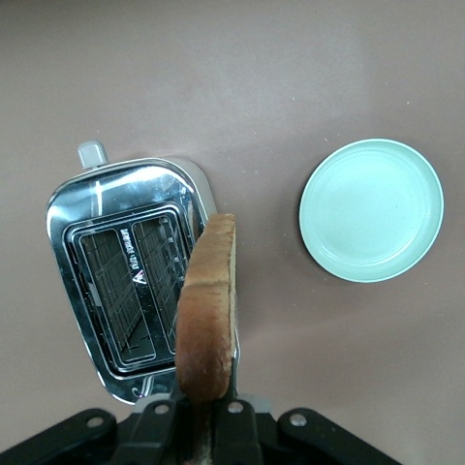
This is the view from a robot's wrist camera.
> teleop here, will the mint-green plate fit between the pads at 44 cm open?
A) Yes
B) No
A) Yes
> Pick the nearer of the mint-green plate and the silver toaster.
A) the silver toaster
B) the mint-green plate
A) the silver toaster
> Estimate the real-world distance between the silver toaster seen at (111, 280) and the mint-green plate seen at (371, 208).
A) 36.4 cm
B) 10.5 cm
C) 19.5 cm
A) 36.4 cm
